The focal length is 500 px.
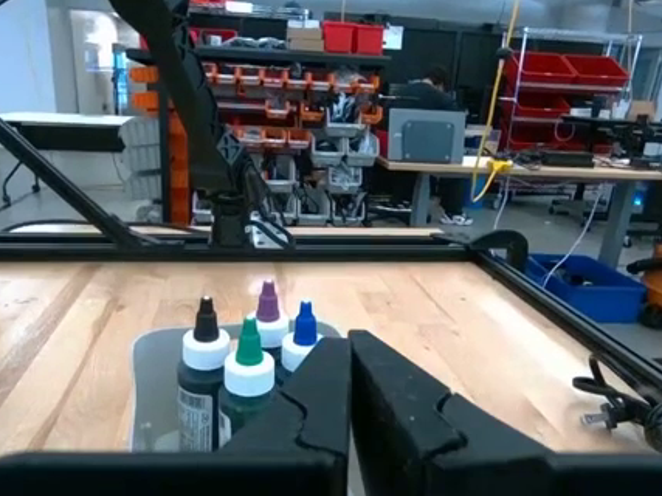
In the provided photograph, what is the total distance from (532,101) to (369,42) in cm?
196.3

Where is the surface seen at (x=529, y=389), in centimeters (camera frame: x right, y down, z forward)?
(17.2, 12.4, 44.4)

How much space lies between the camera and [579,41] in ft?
15.267

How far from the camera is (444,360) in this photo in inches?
19.00

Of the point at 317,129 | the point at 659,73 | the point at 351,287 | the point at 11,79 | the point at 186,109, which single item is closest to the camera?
the point at 186,109

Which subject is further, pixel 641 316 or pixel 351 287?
pixel 641 316

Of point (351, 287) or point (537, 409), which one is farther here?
point (351, 287)

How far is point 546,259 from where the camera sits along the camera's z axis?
289.8 centimetres

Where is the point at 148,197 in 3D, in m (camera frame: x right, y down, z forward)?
(-1.001, -0.274, 2.685)

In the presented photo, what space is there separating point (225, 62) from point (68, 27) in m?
2.897

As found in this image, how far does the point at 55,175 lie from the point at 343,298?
40.3 centimetres

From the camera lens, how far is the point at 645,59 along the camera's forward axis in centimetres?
477.4

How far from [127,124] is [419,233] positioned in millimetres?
2137

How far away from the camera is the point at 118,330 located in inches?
19.14

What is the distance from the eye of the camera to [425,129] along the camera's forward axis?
229.6cm

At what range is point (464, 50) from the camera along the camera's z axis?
4537mm

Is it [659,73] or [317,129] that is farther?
[659,73]

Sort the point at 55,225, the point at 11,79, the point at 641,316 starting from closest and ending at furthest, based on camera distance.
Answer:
the point at 55,225
the point at 641,316
the point at 11,79

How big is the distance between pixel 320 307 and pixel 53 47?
466.2 cm

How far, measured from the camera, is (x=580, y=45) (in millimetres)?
4717

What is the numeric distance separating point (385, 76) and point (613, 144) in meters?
1.914

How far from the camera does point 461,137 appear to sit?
231.3 centimetres

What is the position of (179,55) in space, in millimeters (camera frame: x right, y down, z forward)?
(-165, -208, 537)
